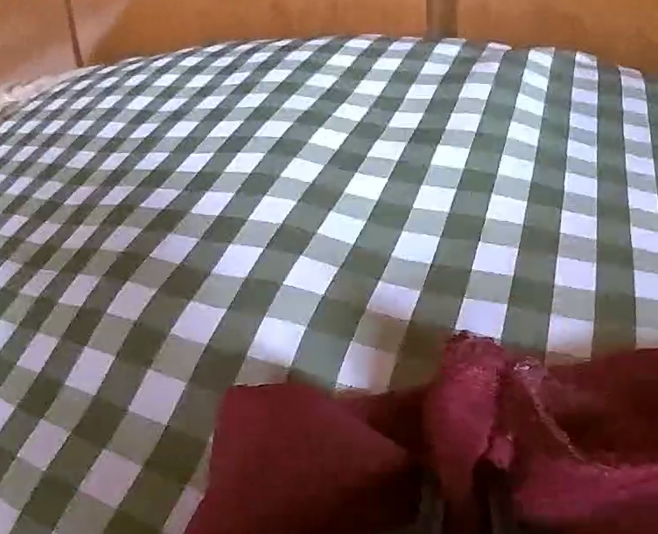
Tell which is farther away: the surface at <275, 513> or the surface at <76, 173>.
surface at <76, 173>
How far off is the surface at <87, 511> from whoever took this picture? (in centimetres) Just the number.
11.9
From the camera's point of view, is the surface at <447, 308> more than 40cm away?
no
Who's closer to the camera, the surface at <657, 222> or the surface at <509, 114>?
surface at <657, 222>
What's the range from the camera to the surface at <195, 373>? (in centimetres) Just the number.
14.9
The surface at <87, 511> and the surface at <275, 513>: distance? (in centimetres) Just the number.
5.4
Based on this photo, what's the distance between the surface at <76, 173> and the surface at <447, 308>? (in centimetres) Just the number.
20.4
